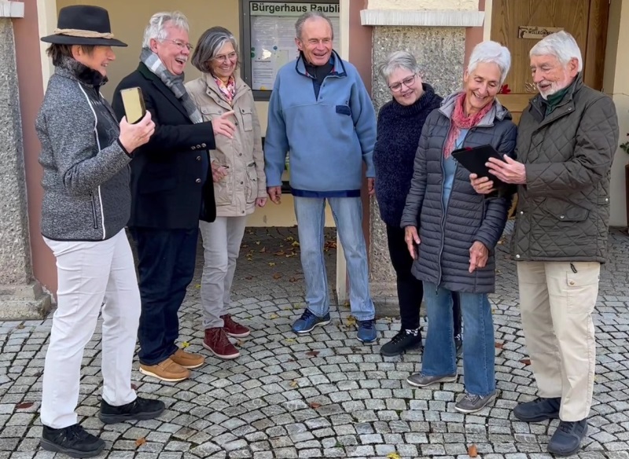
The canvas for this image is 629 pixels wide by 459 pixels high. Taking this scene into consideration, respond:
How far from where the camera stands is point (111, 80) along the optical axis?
23.0ft

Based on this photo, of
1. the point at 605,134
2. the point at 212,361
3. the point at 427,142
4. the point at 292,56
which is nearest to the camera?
the point at 605,134

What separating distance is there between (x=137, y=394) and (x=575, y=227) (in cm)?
248

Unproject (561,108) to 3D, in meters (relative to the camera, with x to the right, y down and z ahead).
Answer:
(1.11, -0.54, 3.11)

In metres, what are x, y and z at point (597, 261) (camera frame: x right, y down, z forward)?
(1.29, 0.14, 3.16)

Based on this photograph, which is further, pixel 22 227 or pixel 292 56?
pixel 292 56

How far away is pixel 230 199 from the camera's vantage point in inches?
166

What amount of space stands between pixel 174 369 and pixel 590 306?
230 centimetres

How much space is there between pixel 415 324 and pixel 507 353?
62 cm

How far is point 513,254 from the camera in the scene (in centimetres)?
338

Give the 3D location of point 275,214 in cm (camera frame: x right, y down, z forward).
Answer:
(-42, -16, 747)

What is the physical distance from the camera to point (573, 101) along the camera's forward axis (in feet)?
10.2

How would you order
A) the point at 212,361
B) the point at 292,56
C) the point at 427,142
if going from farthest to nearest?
1. the point at 292,56
2. the point at 212,361
3. the point at 427,142

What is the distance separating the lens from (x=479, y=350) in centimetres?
363

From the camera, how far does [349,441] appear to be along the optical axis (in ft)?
11.2

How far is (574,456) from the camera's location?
329 cm

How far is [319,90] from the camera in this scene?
440 centimetres

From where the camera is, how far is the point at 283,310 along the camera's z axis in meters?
5.25

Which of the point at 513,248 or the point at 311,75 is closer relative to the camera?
the point at 513,248

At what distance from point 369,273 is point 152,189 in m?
2.01

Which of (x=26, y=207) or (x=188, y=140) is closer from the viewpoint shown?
(x=188, y=140)

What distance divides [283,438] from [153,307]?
1.07 m

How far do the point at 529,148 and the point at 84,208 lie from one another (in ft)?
6.72
